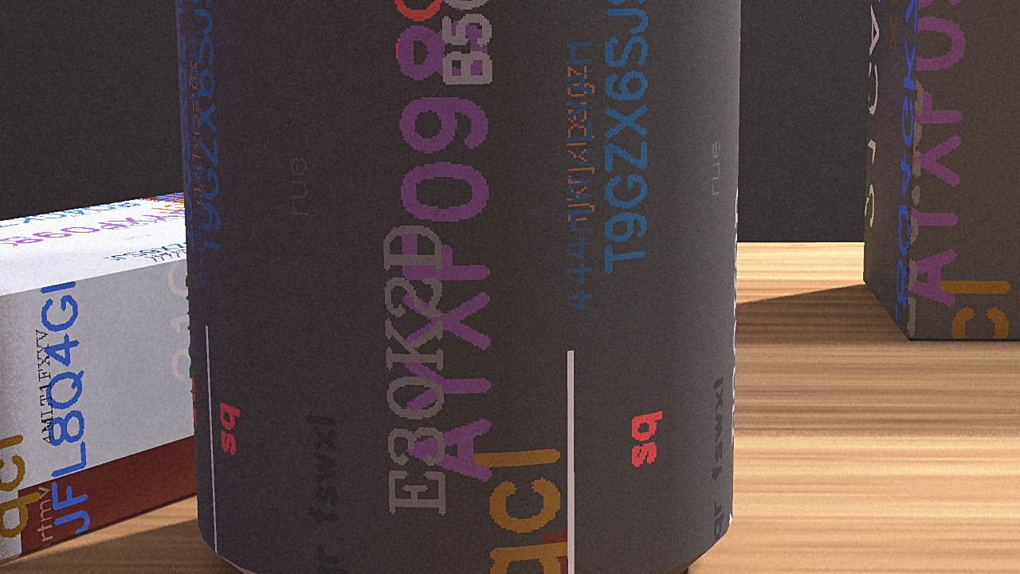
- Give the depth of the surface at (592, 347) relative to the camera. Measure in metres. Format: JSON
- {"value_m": 0.203}
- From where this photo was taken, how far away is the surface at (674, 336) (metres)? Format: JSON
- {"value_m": 0.210}
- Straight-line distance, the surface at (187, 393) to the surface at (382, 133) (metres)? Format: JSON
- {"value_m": 0.081}
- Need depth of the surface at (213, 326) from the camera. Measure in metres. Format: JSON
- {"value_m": 0.215}
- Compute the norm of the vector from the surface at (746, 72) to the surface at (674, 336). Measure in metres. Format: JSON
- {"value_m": 0.581}
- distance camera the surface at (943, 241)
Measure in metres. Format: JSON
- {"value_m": 0.360}
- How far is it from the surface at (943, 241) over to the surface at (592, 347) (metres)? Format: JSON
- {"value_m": 0.177}
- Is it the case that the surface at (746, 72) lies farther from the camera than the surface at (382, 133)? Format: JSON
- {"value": true}
